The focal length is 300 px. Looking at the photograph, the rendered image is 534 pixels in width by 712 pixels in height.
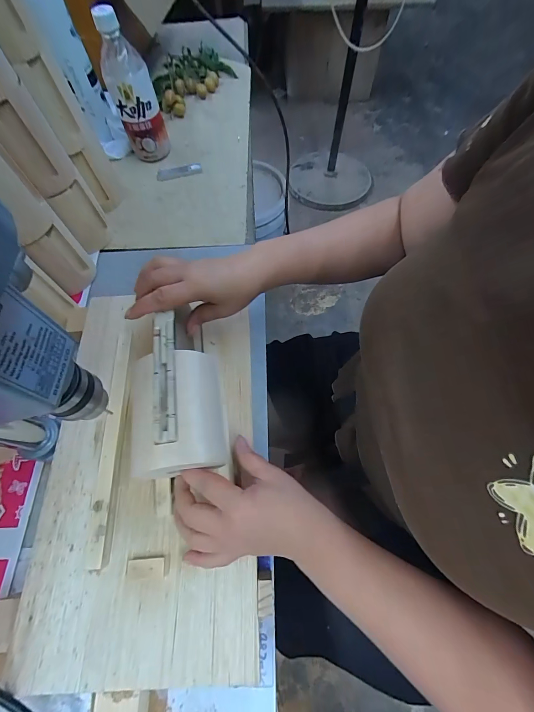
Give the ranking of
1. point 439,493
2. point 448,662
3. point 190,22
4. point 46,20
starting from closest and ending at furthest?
point 439,493
point 448,662
point 46,20
point 190,22

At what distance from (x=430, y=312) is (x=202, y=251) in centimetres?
37.8

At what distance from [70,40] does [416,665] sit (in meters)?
0.815

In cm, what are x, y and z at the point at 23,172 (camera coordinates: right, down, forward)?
(-27.4, -20.7, 34.3)

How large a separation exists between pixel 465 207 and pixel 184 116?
0.620 meters

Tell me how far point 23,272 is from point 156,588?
27.6cm

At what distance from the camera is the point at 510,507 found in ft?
0.477

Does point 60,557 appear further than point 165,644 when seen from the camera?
Yes

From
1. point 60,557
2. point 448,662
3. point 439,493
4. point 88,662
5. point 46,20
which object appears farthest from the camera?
point 46,20

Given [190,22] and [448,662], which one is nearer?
[448,662]

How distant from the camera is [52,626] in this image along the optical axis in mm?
262

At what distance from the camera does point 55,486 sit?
310 millimetres

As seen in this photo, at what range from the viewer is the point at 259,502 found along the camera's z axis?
239 mm

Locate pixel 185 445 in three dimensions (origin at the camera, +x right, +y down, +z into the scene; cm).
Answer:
(-6.5, 7.0, 24.0)

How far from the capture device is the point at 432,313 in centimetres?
19.1

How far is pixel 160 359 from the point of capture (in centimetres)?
26.9

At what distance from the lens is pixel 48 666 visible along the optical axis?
25.1cm

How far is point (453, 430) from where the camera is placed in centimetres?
17.2

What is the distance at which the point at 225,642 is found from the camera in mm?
253

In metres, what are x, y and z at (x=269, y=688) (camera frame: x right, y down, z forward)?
(0.002, 0.286, 0.262)

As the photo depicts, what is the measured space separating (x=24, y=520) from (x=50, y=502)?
0.060m

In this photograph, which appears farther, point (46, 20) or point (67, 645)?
point (46, 20)

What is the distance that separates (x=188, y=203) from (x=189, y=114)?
0.247m
